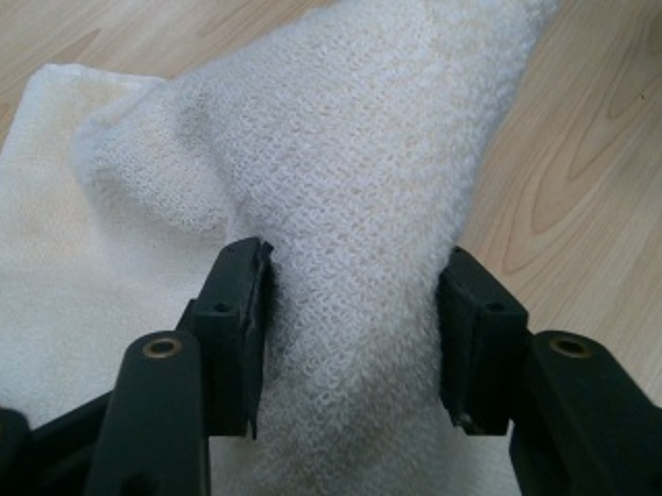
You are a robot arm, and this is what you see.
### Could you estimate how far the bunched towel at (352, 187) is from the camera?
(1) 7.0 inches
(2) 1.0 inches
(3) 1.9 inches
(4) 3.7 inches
4

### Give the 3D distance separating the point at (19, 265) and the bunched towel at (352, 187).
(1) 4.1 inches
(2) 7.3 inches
2

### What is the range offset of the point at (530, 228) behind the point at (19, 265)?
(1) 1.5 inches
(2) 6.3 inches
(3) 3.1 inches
1

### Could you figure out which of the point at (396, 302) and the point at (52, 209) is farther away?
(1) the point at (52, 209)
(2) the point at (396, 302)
1

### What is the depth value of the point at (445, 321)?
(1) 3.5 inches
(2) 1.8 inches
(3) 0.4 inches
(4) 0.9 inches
1

